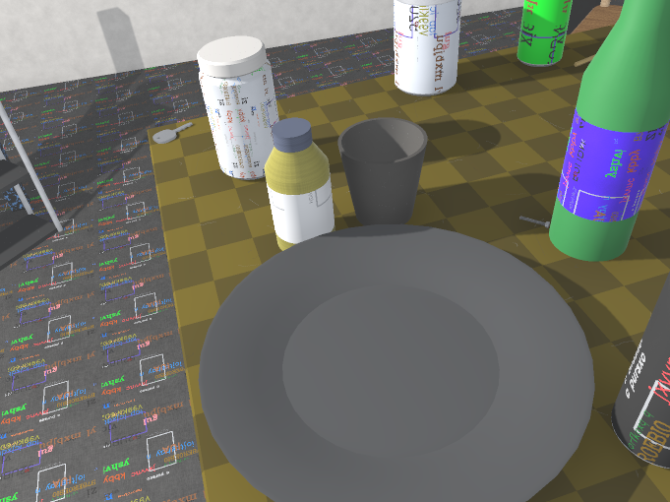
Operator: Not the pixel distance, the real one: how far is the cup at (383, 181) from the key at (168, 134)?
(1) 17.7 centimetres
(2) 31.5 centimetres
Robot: 2
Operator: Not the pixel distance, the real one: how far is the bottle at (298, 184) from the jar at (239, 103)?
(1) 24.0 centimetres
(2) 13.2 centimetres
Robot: 2
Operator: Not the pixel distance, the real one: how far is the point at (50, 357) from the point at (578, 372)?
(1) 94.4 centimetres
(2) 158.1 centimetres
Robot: 2
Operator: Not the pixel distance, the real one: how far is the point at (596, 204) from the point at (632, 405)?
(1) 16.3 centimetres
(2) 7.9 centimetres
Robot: 1
